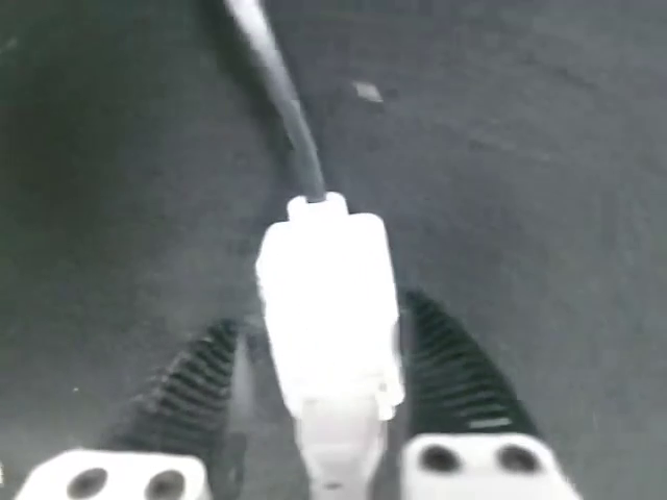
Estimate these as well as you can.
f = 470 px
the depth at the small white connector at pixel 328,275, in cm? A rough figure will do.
11 cm

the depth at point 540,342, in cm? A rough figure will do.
14 cm

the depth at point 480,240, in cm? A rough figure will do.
12 cm

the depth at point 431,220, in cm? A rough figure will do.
12 cm

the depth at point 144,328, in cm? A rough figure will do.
15 cm

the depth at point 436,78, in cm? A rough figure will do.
10 cm

